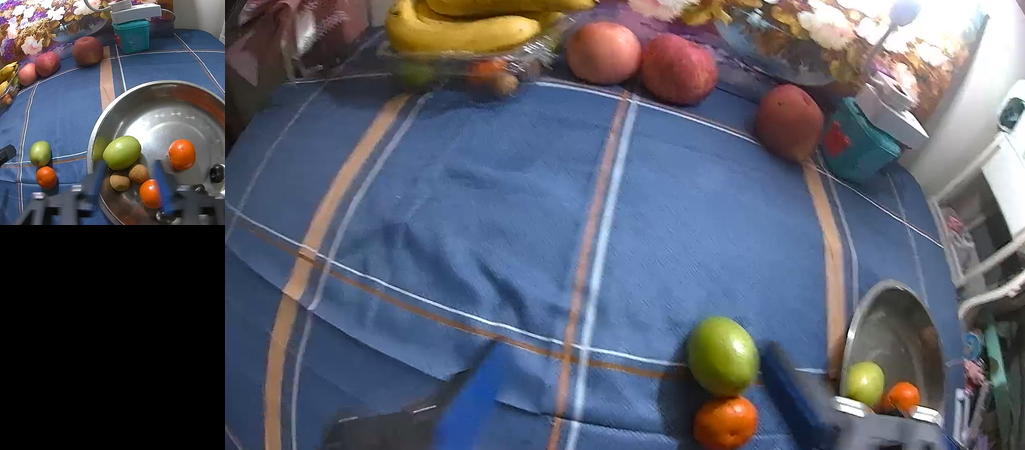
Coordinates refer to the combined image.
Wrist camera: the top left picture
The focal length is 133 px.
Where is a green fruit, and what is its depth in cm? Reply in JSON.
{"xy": [121, 152], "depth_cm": 15.5}
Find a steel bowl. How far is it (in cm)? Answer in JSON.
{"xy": [172, 84], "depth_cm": 19.6}
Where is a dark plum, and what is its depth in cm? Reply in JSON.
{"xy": [217, 172], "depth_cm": 13.9}
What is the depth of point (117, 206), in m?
0.142
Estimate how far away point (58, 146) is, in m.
0.204
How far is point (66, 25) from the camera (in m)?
0.253
